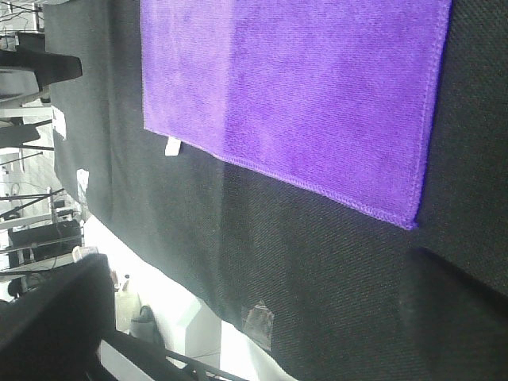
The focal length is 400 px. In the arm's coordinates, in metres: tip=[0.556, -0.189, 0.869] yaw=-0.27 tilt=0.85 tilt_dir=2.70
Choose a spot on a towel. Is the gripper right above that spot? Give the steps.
Towel: at (309, 93)
Spot straight below the gripper: (434, 201)
Gap right in the image ≈ -0.085 m
Gap up in the image ≈ 0.052 m
Image right, in the arm's axes = (cos(yaw), sin(yaw)) = (cos(-0.27), sin(-0.27)) = (0.964, -0.267)
Image up, in the arm's axes = (-sin(yaw), cos(yaw)) = (0.267, 0.964)
Move = gap right × image right + gap up × image up = -0.085 × (0.964, -0.267) + 0.052 × (0.267, 0.964) = (-0.068, 0.073) m
Target = tip + move = (0.556, -0.189) + (-0.068, 0.073) = (0.488, -0.116) m
Distance to move = √((-0.068)² + 0.073²) = 0.100 m
Lined up (within 0.02 m)? 0.100 ≥ 0.02, so no
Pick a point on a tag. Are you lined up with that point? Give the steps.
Tag: at (173, 144)
Spot straight below the gripper: (434, 201)
Gap right in the image ≈ -0.271 m
Gap up in the image ≈ -0.006 m, after correcting for the viewing angle (in raw pixels, the point is above the landing spot)
Image right, in the arm's axes = (cos(yaw), sin(yaw)) = (cos(-0.27), sin(-0.27)) = (0.964, -0.267)
Image up, in the arm's axes = (-sin(yaw), cos(yaw)) = (0.267, 0.964)
Move = gap right × image right + gap up × image up = -0.271 × (0.964, -0.267) + (-0.006) × (0.267, 0.964) = (-0.263, 0.067) m
Target = tip + move = (0.556, -0.189) + (-0.263, 0.067) = (0.293, -0.122) m
Distance to move = √((-0.263)² + 0.067²) = 0.271 m
Lined up (within 0.02 m)? 0.271 ≥ 0.02, so no
